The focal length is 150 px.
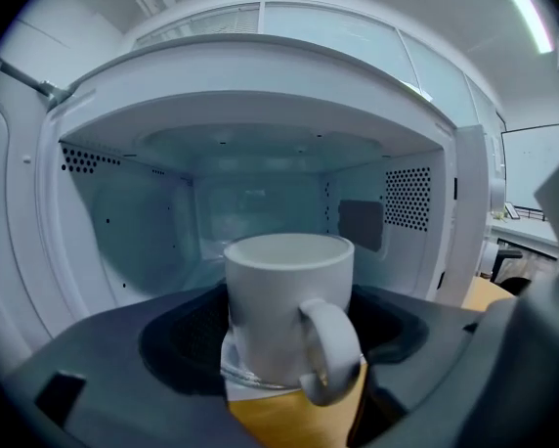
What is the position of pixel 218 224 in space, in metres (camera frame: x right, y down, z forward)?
(-0.133, 0.002, 0.311)

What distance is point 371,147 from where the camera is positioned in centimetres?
11.6

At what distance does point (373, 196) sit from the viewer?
179 mm

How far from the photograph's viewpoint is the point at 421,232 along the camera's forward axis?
113mm

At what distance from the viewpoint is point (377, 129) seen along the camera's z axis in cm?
7.6

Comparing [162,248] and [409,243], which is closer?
[409,243]

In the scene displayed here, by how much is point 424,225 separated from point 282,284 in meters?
0.15

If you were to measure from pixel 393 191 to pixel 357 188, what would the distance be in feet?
0.23

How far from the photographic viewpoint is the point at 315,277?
0.219 feet

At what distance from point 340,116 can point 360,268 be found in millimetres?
223

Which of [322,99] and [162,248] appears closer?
[322,99]

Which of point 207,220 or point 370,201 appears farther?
point 207,220

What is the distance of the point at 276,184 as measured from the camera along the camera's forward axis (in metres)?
0.32

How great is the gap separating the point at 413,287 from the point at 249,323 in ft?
0.57

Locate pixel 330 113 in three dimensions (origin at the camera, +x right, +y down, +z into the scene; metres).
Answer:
(0.028, -0.061, 0.067)

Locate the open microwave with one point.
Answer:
[266, 74]

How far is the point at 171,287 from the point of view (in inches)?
6.72

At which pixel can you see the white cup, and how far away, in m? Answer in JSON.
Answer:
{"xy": [288, 298], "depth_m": 0.067}

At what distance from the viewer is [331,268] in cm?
7.0
